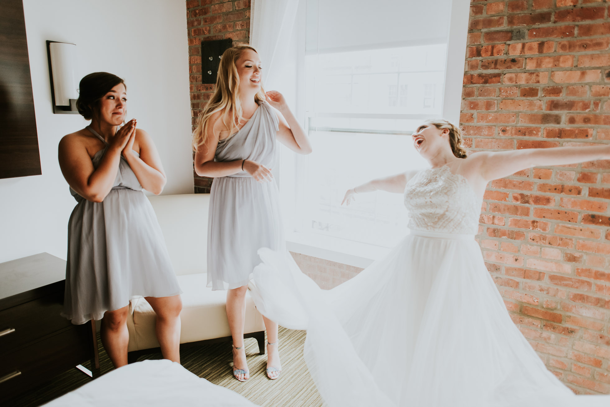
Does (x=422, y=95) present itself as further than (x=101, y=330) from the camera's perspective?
Yes

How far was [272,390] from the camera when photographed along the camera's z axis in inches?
89.6

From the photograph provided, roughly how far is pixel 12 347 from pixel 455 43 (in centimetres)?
293

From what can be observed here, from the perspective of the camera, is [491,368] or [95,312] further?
[95,312]

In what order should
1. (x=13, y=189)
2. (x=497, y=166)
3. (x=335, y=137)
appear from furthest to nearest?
(x=335, y=137), (x=13, y=189), (x=497, y=166)

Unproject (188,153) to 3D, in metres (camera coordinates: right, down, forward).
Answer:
(-1.12, -0.48, 3.62)

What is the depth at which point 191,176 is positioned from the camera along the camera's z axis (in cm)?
368

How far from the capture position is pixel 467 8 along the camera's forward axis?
2.12 metres

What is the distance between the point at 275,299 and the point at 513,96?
1682mm

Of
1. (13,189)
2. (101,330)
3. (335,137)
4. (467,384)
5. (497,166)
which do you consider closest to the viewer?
(467,384)

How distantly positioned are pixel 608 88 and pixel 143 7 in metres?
3.26

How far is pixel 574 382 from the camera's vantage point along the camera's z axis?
2137 mm

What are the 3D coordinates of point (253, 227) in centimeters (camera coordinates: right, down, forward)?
(-30, 14, 219)

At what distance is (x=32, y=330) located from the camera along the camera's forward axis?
2.03 metres

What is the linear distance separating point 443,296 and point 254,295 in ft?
2.79

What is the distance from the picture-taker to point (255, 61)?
2.10 metres

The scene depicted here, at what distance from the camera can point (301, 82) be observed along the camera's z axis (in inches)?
123

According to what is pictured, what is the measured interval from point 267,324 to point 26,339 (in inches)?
51.4

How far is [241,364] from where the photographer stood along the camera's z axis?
2375mm

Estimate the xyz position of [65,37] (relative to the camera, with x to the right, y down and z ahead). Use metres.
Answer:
(-1.65, -1.15, 2.60)

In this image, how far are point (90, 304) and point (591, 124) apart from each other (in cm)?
271

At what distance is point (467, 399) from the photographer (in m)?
1.42
